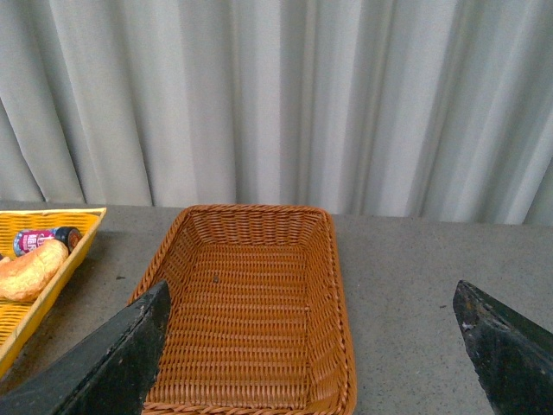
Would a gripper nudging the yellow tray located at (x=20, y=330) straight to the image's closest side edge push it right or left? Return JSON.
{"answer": "left"}
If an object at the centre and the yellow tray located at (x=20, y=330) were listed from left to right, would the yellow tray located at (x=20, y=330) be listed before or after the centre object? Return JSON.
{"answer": "before"}
